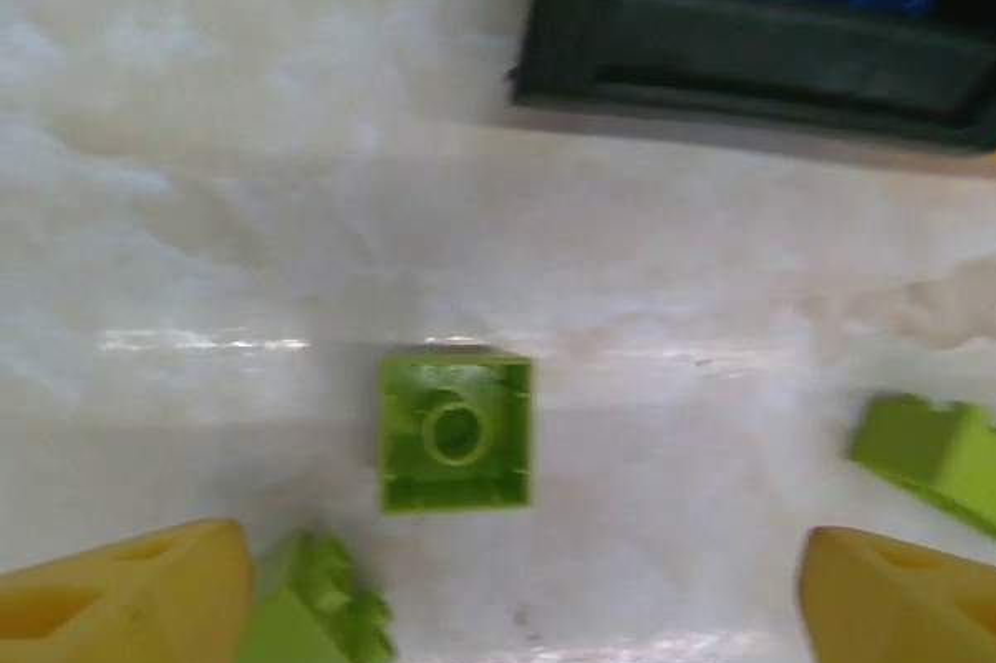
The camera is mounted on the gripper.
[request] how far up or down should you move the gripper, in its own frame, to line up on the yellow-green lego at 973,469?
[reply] 2.8 centimetres down
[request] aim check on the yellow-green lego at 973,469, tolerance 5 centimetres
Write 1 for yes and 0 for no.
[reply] 0
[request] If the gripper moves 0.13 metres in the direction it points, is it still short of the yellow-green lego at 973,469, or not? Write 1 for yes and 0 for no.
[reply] 0
